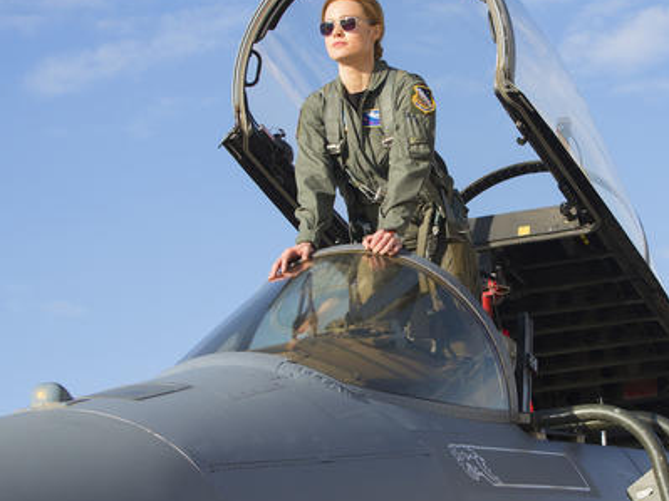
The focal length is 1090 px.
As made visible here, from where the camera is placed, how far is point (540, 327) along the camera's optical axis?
7.68 m

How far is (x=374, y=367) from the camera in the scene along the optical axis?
3.88 meters

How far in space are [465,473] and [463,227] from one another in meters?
2.53

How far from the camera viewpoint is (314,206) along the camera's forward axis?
18.3 feet

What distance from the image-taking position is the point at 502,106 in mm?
6516

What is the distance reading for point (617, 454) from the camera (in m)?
4.70

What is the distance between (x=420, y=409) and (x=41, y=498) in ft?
5.44

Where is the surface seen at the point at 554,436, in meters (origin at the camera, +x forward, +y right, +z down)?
(4.40, 0.89, 0.76)

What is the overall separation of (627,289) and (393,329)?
3.46 m

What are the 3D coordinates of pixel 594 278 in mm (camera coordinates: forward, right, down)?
(7247, 1744, 191)

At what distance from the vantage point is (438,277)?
458 centimetres

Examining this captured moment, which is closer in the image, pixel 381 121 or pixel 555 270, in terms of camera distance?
pixel 381 121

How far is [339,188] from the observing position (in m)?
6.01

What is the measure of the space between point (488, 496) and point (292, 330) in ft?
3.73

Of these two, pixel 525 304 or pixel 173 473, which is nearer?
pixel 173 473

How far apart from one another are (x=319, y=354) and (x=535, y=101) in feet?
9.48

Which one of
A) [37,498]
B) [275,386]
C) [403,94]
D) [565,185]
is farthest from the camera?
[565,185]

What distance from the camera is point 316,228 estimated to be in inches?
215

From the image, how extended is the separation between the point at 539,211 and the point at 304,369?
3.97 meters

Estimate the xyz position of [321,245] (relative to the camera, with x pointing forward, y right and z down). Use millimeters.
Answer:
(5552, -67, -26)

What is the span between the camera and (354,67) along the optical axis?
5.72m

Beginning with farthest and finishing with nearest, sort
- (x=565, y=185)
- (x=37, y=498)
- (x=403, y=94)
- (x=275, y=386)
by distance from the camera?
(x=565, y=185) → (x=403, y=94) → (x=275, y=386) → (x=37, y=498)

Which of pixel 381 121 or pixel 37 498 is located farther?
pixel 381 121
